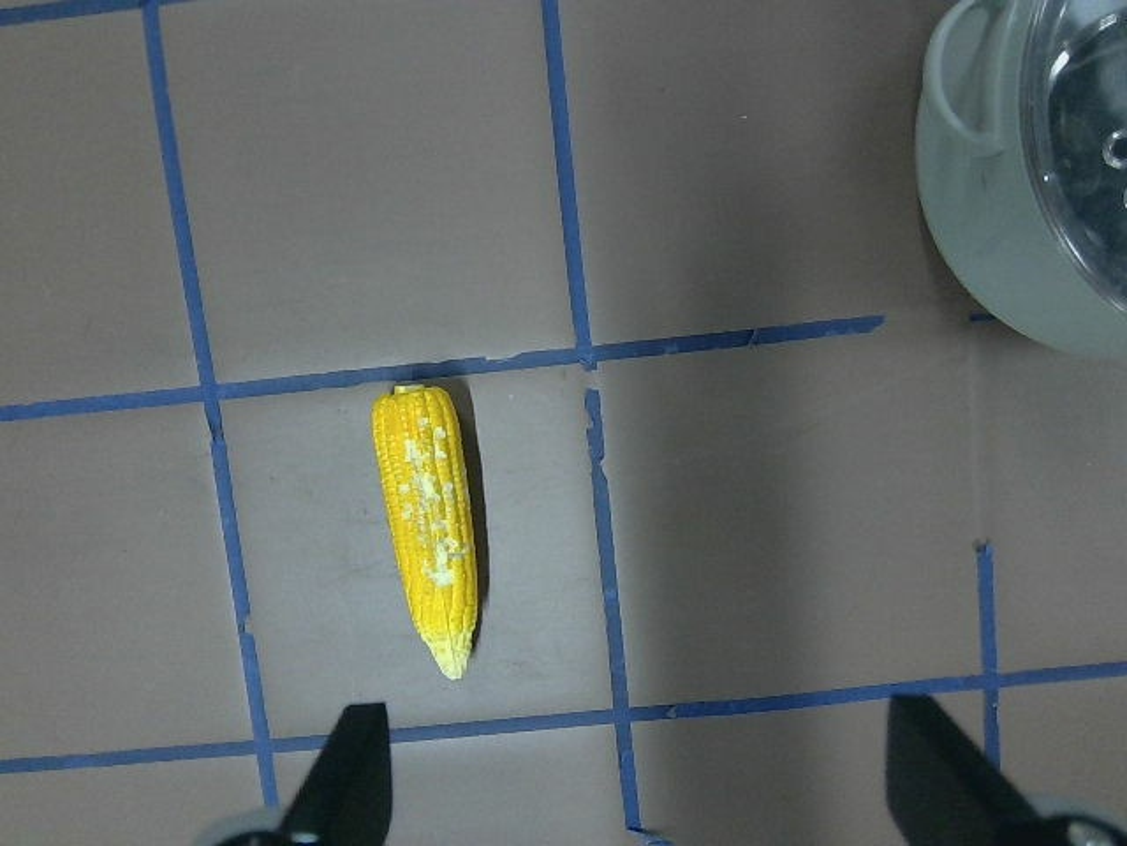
Suppose a tracker confused the two and placed the corn at the lid's location. In the image, is its error toward the right or left? right
Treating the picture as a map oriented with north at the top, which is further south: the lid or the corn? the corn
To widen the gap between the corn and the lid by moving only the corn, should it be shoved left or right in the image? left
Using the usual image convention with the origin at the top-left corner, which has a smaller row index: the corn or the lid? the lid
